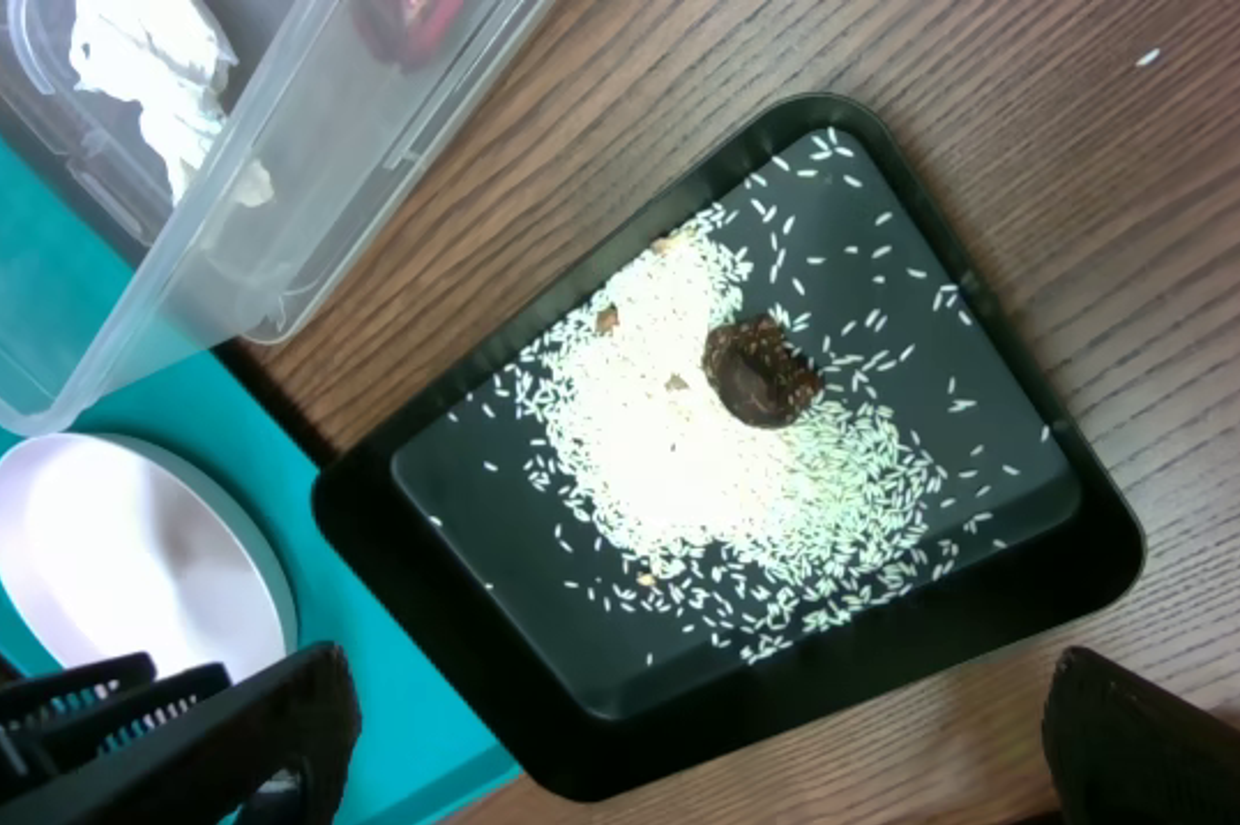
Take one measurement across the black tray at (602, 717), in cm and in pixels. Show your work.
True size ≈ 19.7 cm
Opposite edges: (567, 272), (844, 705)
Size in the image = √((844 − 567)² + (705 − 272)²) = 514 px
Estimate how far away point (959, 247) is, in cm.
23.9
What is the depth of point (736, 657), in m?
0.330
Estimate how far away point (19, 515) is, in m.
0.403
